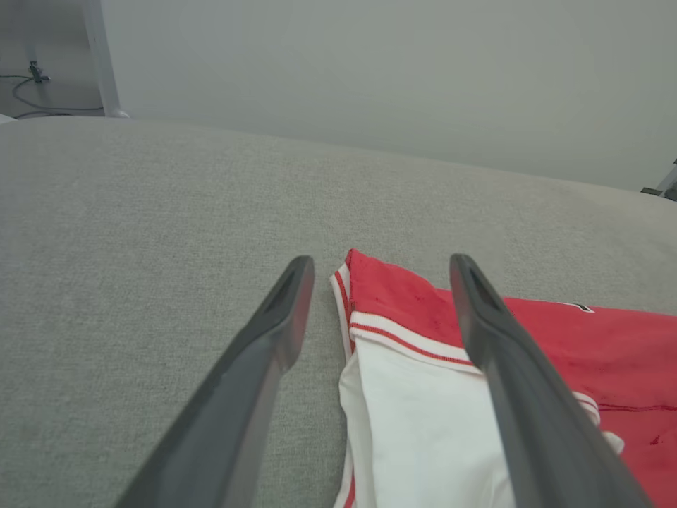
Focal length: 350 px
In camera coordinates, point 11,303 has a depth of 202 mm.
The Euclidean distance from point 175,285 to point 301,391 measures 105 mm.
Point 301,391 lies at roughly 192 mm from the camera.
Point 175,285 appears at a camera distance of 226 mm.
Weighing point 112,334 against point 448,183 for camera distance, the nearer is point 112,334.
Point 132,251 sits 240 mm from the camera.
Going straight from point 11,303 to point 213,348 covers 117 mm.
